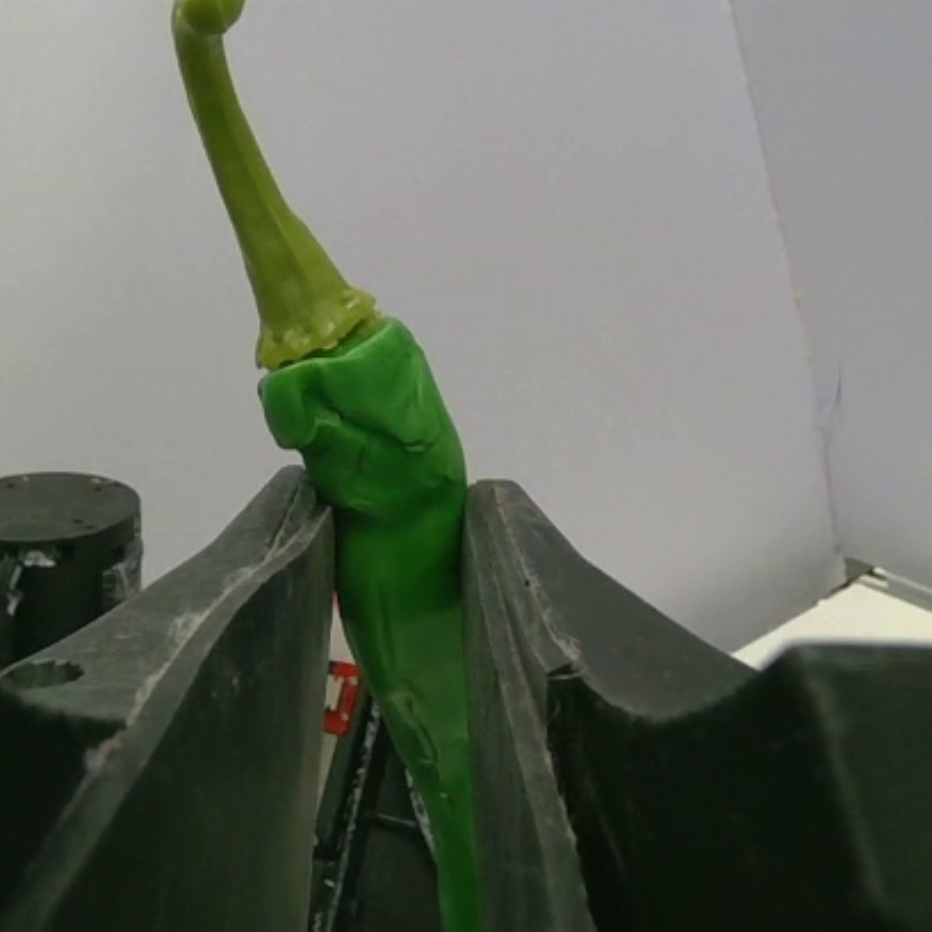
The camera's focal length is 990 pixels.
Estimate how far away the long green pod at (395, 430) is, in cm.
12.5
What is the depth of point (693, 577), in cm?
83.6
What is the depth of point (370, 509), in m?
0.13
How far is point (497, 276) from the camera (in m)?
0.72
